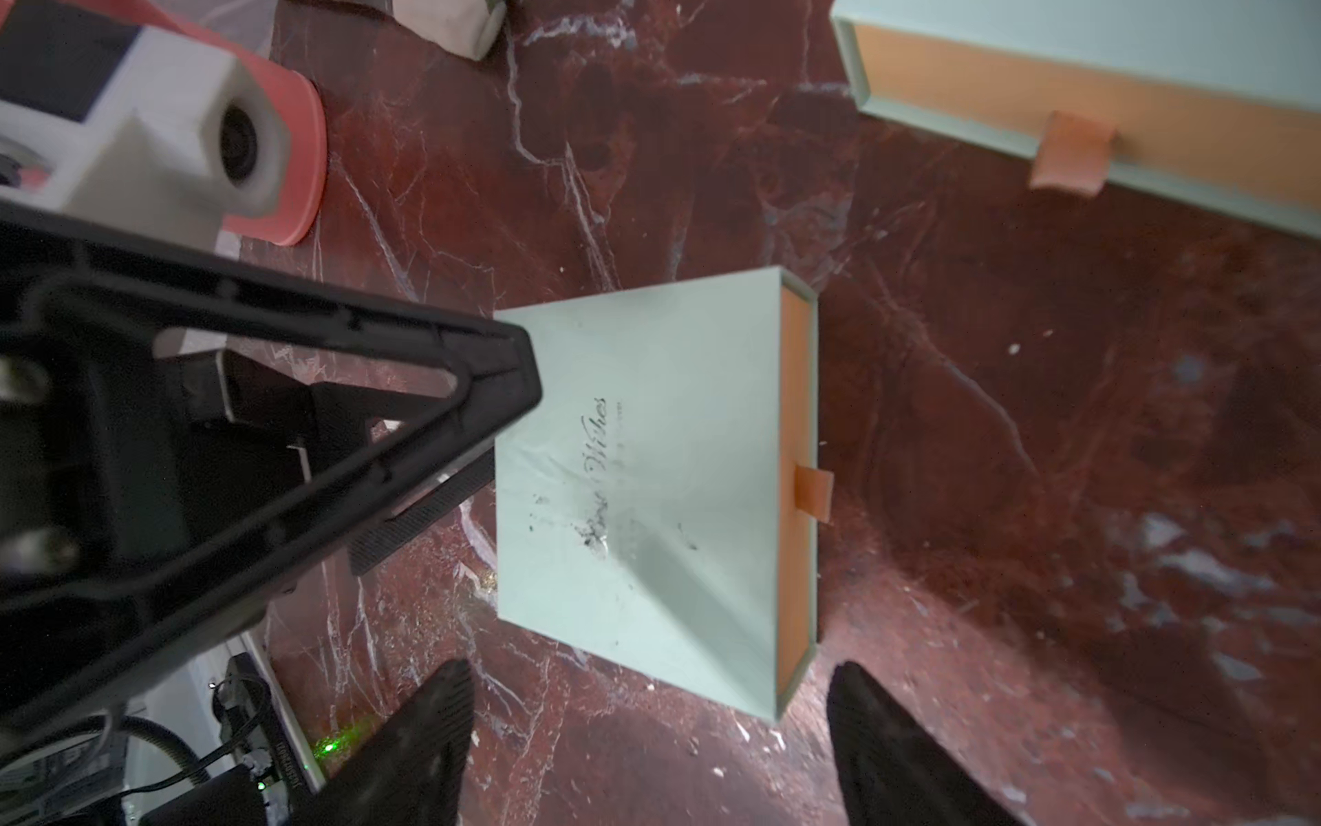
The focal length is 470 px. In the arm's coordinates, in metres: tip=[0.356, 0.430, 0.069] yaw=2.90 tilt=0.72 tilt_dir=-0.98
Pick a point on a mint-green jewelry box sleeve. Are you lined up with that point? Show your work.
Mint-green jewelry box sleeve: pixel (640, 466)
Spot straight below the gripper: (690, 644)
Offset right in the picture ≈ -0.014 m
Offset up in the picture ≈ 0.039 m
Picture right, in the arm's axes = (cos(yaw), sin(yaw)) = (cos(2.90), sin(2.90)) = (-0.971, 0.239)
Picture up, in the arm's axes = (-sin(yaw), cos(yaw)) = (-0.239, -0.971)
Move = offset right × picture right + offset up × picture up = -0.014 × (-0.971, 0.239) + 0.039 × (-0.239, -0.971) = (0.004, -0.041) m
New position = tip + move = (0.356, 0.430) + (0.004, -0.041) = (0.360, 0.389) m
Distance to move = √(0.004² + (-0.041)²) = 0.041 m
Lined up (within 0.02 m)? 0.041 ≥ 0.02, so no
